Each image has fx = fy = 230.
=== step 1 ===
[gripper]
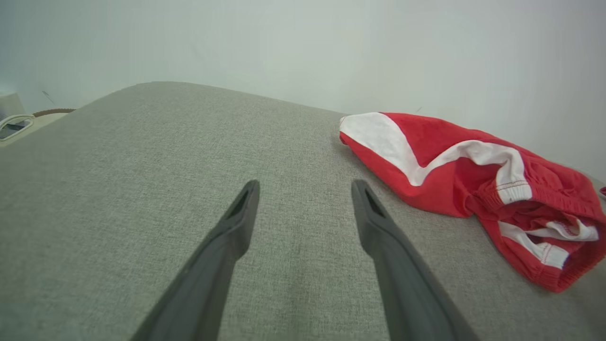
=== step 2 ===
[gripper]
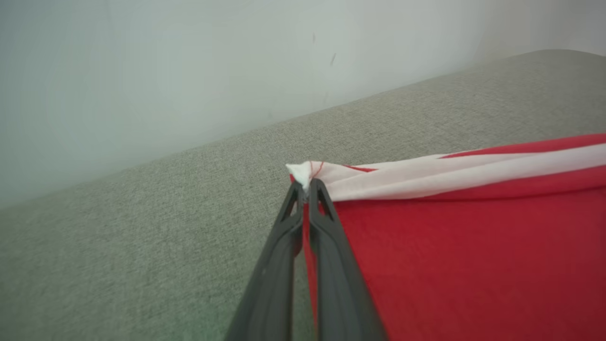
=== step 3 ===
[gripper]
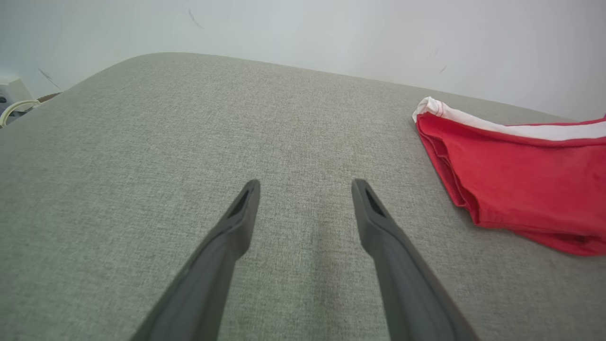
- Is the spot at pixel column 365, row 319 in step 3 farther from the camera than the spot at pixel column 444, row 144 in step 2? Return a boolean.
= False
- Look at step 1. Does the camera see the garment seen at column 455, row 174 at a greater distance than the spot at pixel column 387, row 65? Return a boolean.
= False
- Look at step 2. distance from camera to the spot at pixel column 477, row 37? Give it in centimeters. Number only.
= 43.5
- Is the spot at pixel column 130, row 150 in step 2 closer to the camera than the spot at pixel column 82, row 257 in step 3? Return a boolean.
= False
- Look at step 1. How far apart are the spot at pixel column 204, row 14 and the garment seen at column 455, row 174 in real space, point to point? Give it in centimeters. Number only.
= 57.3
